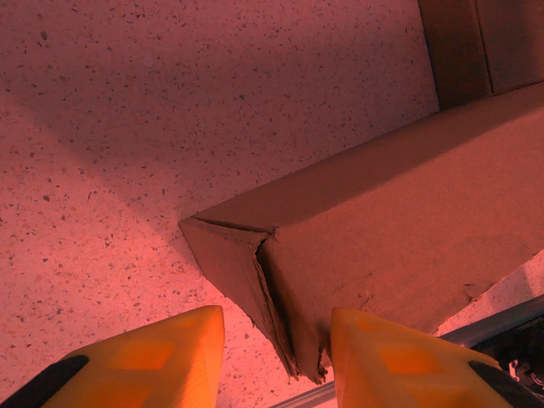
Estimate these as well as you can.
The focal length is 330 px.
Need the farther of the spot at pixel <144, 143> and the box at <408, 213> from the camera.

Probably the spot at pixel <144, 143>.

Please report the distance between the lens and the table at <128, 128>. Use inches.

I'd say 9.1 inches.

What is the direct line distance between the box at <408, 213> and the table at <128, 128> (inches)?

The distance is about 7.7 inches.

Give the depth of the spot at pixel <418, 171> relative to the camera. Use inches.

The depth is 4.9 inches.

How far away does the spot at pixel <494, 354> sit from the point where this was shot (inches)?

It's about 14.8 inches away.

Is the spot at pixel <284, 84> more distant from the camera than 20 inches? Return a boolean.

false

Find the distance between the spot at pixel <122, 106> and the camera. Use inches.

About 9.1 inches.

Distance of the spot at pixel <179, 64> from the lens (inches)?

It's about 9.7 inches away.

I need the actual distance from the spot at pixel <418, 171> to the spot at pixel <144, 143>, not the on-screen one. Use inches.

It comes to 7.3 inches.

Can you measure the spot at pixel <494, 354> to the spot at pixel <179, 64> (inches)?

17.5 inches

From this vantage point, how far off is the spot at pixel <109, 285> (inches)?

About 8.9 inches.

